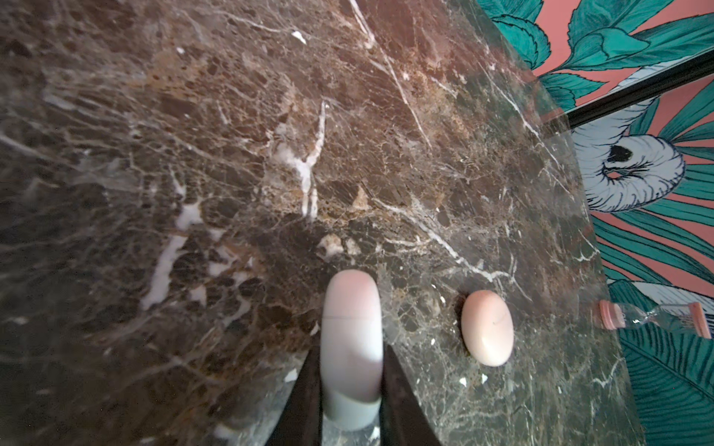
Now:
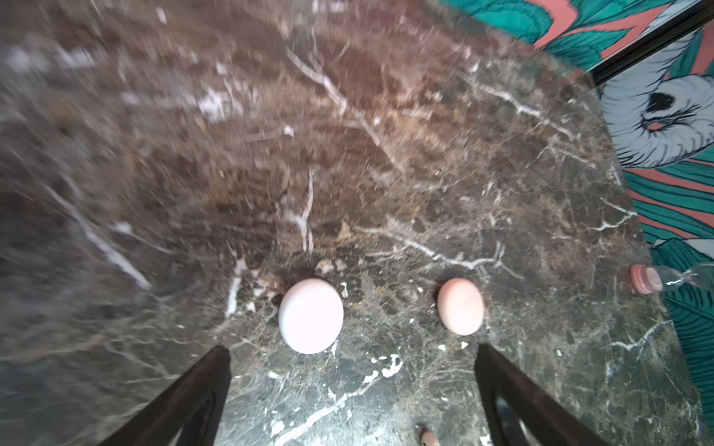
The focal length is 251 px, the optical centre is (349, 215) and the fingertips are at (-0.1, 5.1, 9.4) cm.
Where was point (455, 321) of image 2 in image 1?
[487, 346]
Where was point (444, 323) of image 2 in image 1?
[468, 348]
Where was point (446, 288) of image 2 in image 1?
[476, 302]
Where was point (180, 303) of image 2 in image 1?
[29, 267]
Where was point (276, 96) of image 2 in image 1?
out of view
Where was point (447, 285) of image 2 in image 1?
[476, 299]
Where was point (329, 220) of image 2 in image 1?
[342, 178]
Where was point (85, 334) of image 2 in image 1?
out of view
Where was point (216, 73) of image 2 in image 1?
out of view
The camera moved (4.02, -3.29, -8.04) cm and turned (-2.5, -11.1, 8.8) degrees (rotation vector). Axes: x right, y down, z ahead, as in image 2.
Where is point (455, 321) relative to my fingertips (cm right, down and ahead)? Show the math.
Match in image 1: (487, 346)
Lens distortion: small
With the camera's turn undone = (487, 346) rotated by (2.5, 11.1, -8.8) degrees = (576, 321)
Shift in x = 576 - 455 = 121 px
Pixels from centre = 576 - 349 = 227 px
Depth = (focal length * move right - pixels from centre * move ahead) / shift = (251 * 4.02 - 227 * (-8.04)) / 121 = (1009.02 - (-1825.08)) / 121 = 2834.1 / 121 = 23.4 cm
Right of the camera ~ 9.9 cm
Down from the camera ~ 9.3 cm
Offset = (right, down, depth) - fingertips = (9.9, 9.3, 23.4) - (-0.1, 5.1, 9.4) = (10.0, 4.2, 14.0) cm
Is that point where the fingertips would close? no
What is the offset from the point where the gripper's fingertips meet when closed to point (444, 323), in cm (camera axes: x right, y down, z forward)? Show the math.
Match in image 1: (468, 348)
Lens distortion: small
With the camera's turn undone = (468, 348) rotated by (2.5, 11.1, -8.8) degrees = (552, 325)
Shift in x = 552 - 444 = 108 px
Pixels from centre = 552 - 349 = 203 px
Depth = (focal length * move right - pixels from centre * move ahead) / shift = (251 * 4.02 - 203 * (-8.04)) / 108 = (1009.02 - (-1632.12)) / 108 = 2641.14 / 108 = 24.5 cm
Right of the camera ~ 9.2 cm
Down from the camera ~ 9.9 cm
Offset = (right, down, depth) - fingertips = (9.2, 9.9, 24.5) - (-0.1, 5.1, 9.4) = (9.3, 4.8, 15.1) cm
Is that point where the fingertips would close? no
